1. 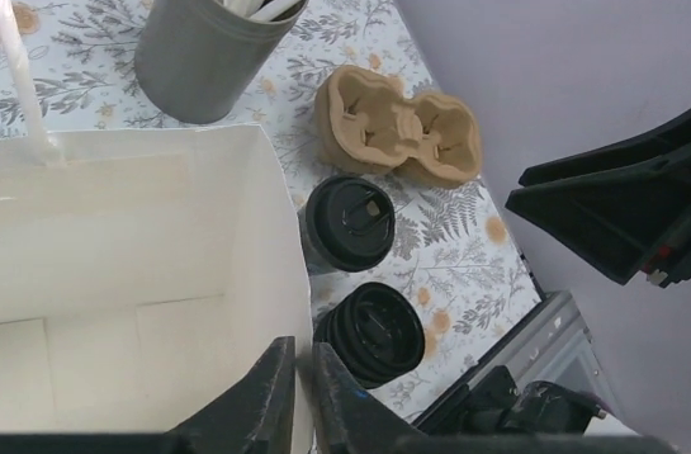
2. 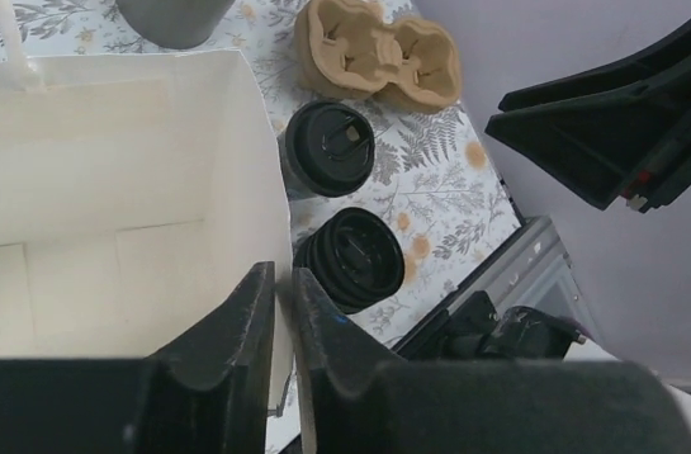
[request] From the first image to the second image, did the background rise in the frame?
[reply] yes
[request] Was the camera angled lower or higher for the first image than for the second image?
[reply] higher
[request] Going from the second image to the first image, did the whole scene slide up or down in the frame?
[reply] down
